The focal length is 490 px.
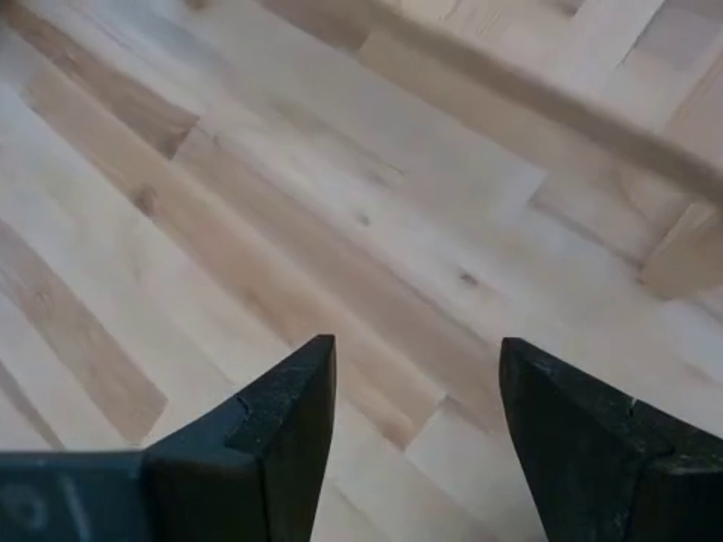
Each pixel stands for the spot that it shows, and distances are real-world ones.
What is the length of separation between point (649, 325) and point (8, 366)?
1.548 feet

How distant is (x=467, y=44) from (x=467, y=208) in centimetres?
10.3

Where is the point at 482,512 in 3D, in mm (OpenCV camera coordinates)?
(65, 130, 259)

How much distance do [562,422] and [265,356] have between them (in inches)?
10.33

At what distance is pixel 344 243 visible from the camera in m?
0.309

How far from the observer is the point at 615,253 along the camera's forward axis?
0.251 meters

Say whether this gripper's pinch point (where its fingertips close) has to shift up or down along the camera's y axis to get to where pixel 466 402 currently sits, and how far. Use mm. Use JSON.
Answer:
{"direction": "down", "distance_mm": 54}

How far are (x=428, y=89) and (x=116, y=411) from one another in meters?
0.314

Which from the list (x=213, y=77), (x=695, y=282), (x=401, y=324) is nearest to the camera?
(x=695, y=282)

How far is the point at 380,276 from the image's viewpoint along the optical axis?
0.976ft

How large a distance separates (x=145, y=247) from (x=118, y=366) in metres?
0.090

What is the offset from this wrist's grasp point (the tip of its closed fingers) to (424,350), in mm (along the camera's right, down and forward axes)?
(23, 27, 173)

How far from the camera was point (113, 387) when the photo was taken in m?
0.363

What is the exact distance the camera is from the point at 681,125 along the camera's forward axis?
0.808 ft

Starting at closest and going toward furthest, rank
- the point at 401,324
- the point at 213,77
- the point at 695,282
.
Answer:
the point at 695,282
the point at 401,324
the point at 213,77

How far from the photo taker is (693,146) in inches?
9.57

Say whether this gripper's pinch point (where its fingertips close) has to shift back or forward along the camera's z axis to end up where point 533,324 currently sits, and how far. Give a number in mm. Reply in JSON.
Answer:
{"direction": "forward", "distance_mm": 152}

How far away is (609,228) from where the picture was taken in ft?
0.832

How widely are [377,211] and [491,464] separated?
0.525 ft

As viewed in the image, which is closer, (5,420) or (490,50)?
(490,50)

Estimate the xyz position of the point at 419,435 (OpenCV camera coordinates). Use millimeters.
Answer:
(33, 94, 276)

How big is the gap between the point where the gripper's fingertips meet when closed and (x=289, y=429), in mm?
46

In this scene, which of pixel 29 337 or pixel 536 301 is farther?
pixel 29 337

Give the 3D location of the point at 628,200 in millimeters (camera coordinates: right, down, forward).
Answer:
(141, -37, 251)

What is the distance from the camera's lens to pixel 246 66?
0.357 metres

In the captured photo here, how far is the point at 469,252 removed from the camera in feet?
0.916

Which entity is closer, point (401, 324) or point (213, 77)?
point (401, 324)
